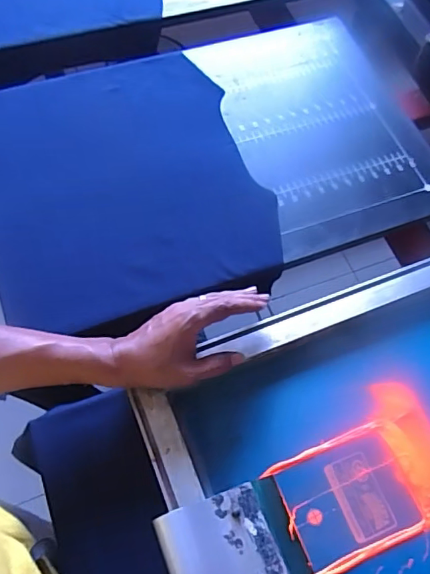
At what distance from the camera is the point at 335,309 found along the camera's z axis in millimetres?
547

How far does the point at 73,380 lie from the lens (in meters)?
0.468

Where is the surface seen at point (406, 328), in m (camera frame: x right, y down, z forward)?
(0.223, 0.052, 0.541)

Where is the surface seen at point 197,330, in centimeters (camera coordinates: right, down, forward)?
(-1.2, 4.6, 46.8)

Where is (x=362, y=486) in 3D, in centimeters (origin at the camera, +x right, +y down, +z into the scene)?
(15.3, 20.8, 47.4)

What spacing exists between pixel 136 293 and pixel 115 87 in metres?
0.332

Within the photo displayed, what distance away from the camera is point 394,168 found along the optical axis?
66.9cm

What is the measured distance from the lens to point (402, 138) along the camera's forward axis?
700 millimetres

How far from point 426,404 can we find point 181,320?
0.283m

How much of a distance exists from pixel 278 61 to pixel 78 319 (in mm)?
493

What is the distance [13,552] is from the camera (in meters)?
0.373

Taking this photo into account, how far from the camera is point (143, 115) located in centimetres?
74.7

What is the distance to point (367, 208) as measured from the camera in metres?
0.640

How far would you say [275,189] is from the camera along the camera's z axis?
0.665m

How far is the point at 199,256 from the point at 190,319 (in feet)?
0.556

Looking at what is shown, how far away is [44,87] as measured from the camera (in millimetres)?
763
